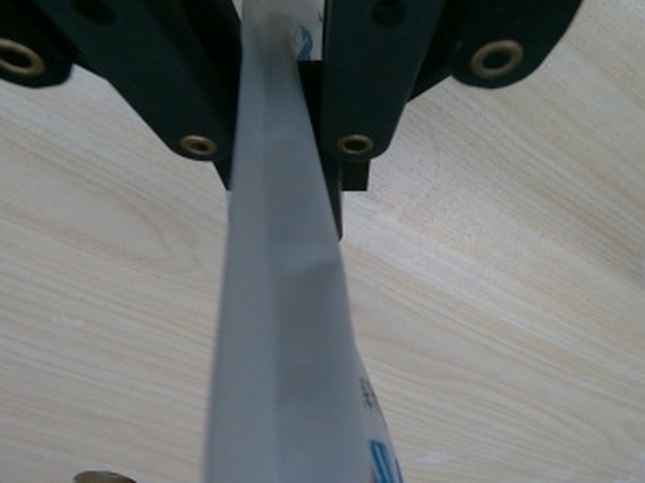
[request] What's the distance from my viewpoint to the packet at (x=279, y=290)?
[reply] About 6.0 cm.
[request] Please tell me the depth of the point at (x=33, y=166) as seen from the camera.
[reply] Its depth is about 16.3 cm.
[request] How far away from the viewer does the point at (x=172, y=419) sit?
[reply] 27.5 cm from the camera.
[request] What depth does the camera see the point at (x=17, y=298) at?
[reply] Roughly 20.9 cm from the viewpoint.
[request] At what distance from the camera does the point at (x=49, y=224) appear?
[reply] 18.0 cm, roughly.
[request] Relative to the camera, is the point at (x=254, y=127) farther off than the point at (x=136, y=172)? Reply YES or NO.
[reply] NO
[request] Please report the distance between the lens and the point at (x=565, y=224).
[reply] It's about 17.2 cm away.
